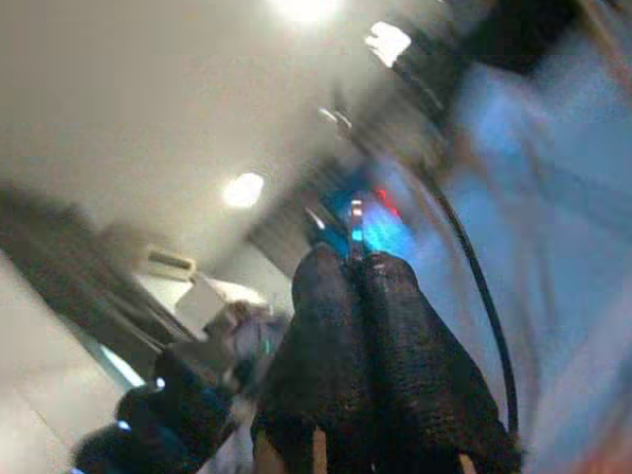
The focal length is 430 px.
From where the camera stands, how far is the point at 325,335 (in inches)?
2.53

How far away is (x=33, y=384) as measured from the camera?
84.8 cm

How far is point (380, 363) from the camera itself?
0.063 metres

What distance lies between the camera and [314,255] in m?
0.089

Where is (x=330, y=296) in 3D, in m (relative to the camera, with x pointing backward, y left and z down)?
(-0.073, -0.002, 0.010)

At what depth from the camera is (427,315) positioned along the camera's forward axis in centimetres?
6.8

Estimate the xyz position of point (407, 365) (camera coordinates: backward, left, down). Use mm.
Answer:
(-60, -13, 18)

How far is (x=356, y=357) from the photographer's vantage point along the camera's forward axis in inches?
2.46

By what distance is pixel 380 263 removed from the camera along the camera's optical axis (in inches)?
3.22

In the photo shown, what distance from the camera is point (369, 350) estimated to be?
0.066m

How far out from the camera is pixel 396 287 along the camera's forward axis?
75 millimetres

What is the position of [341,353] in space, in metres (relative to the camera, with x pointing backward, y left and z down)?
(-0.062, -0.004, 0.017)
